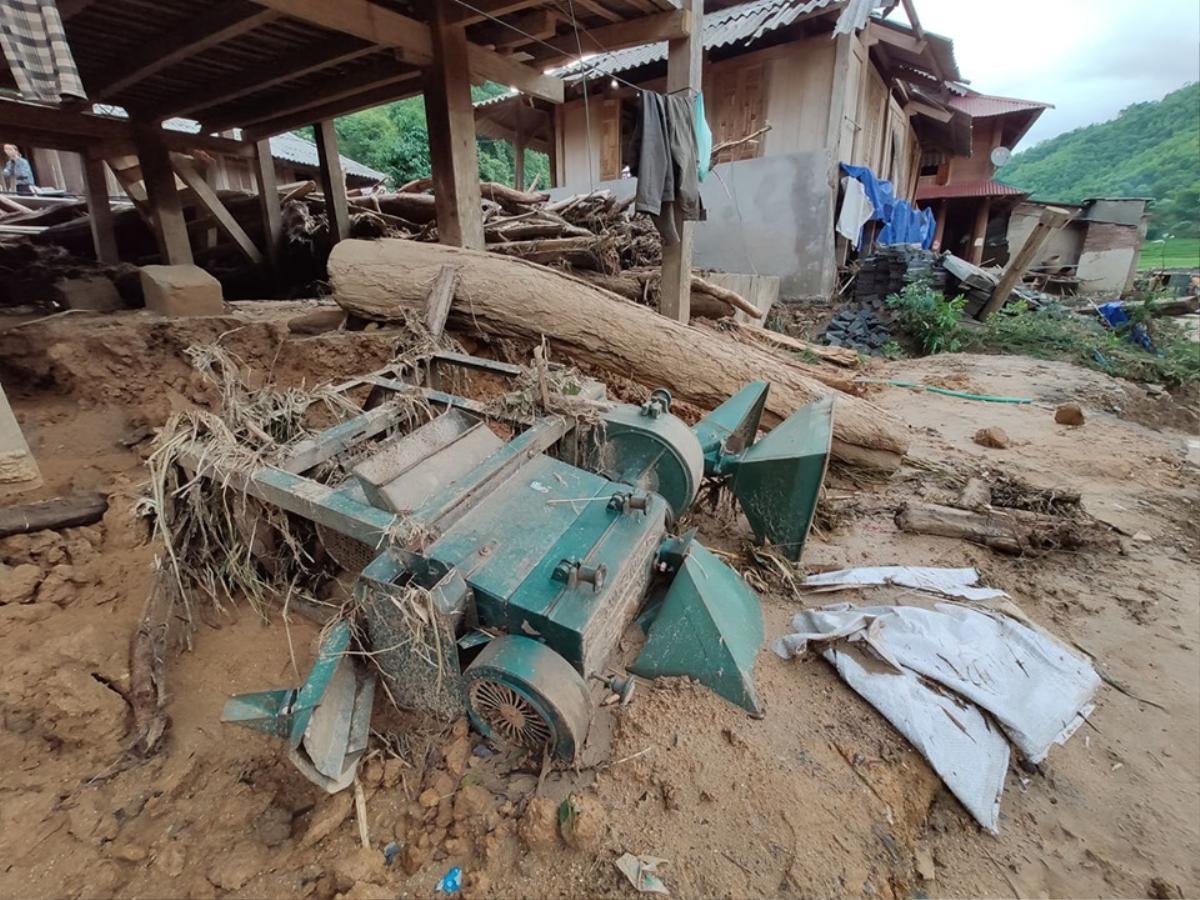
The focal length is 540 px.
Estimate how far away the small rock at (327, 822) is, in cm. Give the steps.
Opposite edges: (301, 839), (353, 800)
Actual size ≈ 19.3 cm
Size in the image = sqrt((353 - 301)^2 + (839 - 800)^2) = 65 px
Depth = focal length * actual size / size in the image = 540 * 19.3 / 65 = 160.3 cm
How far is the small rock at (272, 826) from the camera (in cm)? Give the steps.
Opposite edges: (274, 805), (274, 846)
Actual size ≈ 12.5 cm
Size in the image = 846 - 805 = 41 px
Depth = focal length * actual size / size in the image = 540 * 12.5 / 41 = 164.6 cm
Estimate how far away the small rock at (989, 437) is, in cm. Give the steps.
Opposite edges: (972, 437), (1009, 441)
Actual size ≈ 32.3 cm
Size in the image = sqrt((1009 - 972)^2 + (441 - 437)^2) = 37 px
Depth = focal length * actual size / size in the image = 540 * 32.3 / 37 = 471.4 cm
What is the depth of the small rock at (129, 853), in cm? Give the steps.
Opposite edges: (112, 850), (147, 855)
Actual size ≈ 10.2 cm
Size in the image = sqrt((147 - 112)^2 + (855 - 850)^2) = 35 px
Depth = focal length * actual size / size in the image = 540 * 10.2 / 35 = 157.4 cm
